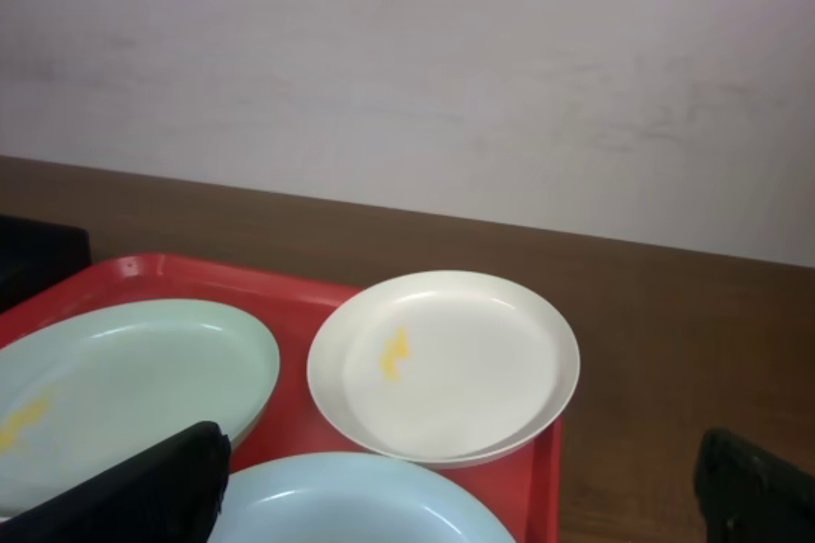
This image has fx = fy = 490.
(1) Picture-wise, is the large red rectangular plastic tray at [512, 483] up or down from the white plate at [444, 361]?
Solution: down
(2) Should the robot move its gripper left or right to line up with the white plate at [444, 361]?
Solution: left
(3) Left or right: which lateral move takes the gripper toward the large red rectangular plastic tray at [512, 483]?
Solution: right
